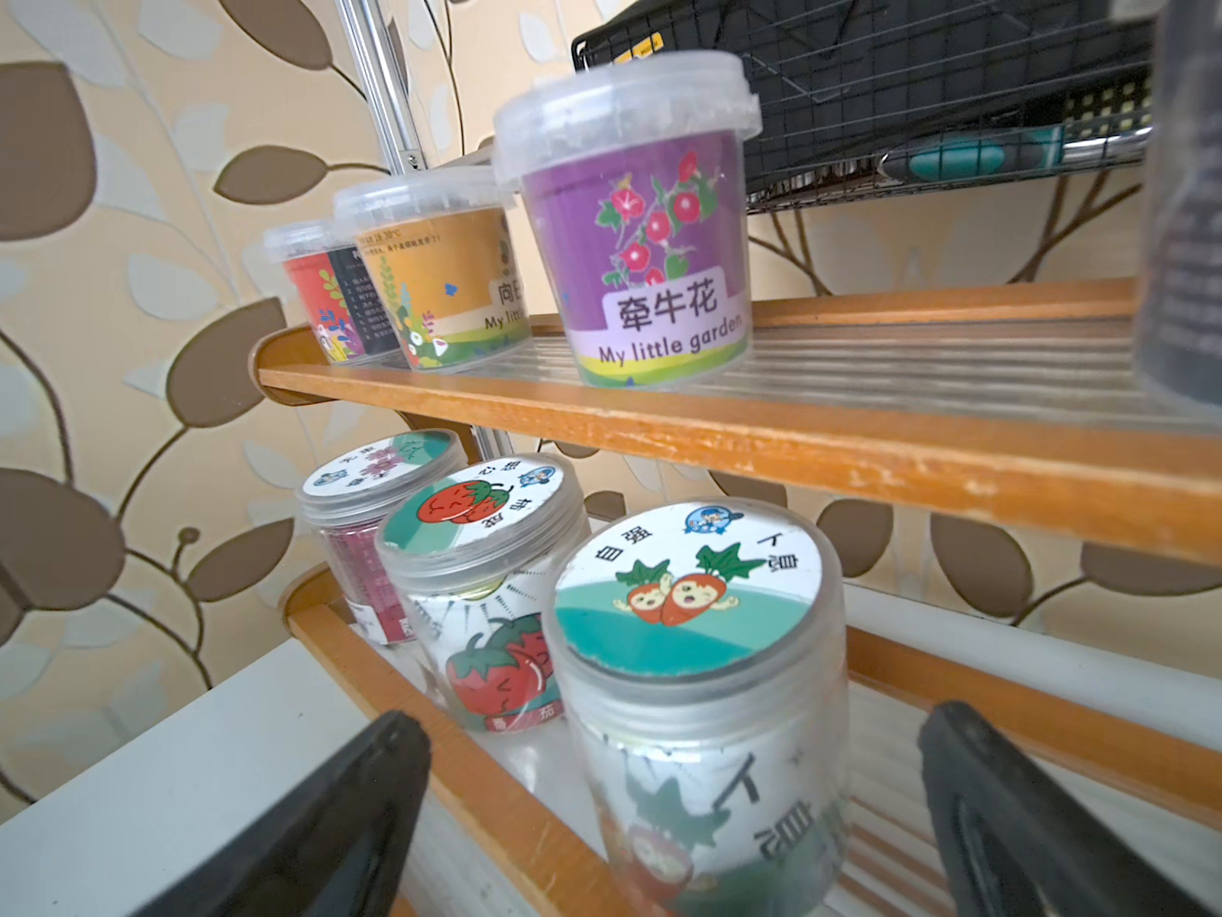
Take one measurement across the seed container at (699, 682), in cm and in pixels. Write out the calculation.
Real size ≈ 7.1 cm
Edge pixels: (566, 715), (848, 702)
Apparent size = √((848 − 566)² + (715 − 702)²) = 282 px
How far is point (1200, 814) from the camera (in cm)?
14.5
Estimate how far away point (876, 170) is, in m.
0.220
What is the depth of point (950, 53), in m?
0.187
